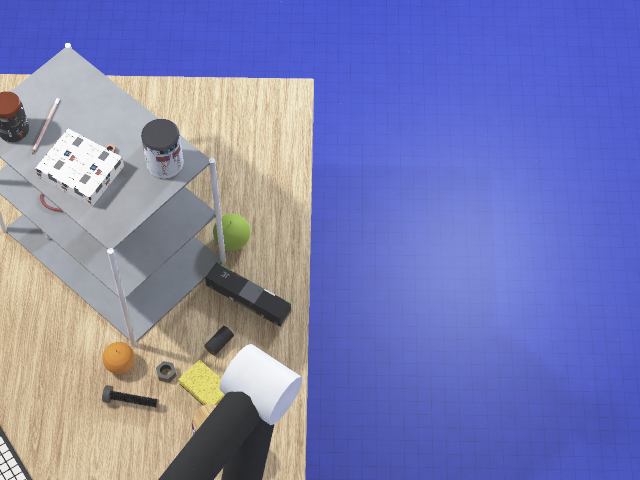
Query: camera to the box near column 248, row 294 distance pls
No need to be exact.
Result: It's 318 cm away.
Query: Is the sponge near column 202, row 384 out past 140 cm from the camera?
Result: yes
Query: So how far is the can near column 162, row 148 from the battery near column 219, row 340? No need to be exact.
Result: Looks like 54 cm.
Query: How far is the sponge near column 202, row 384 to the box near column 248, row 294? No need to be exact.
Result: About 23 cm, straight-line.
Query: Which of these is closer to the viewer: pixel column 210, row 381 or pixel column 484, row 193?
Result: Pretty sure it's pixel column 210, row 381.
Query: is the camera less than 130 cm away from the battery near column 219, row 340
Result: no
Query: how far is pixel column 484, row 193 from pixel column 210, row 381 in real life
No need to be exact.
Result: I get 128 cm.
Query: Figure out whether pixel column 226, row 44 or the can near column 162, row 148 is nearer the camera.
Result: The closer one is the can near column 162, row 148.
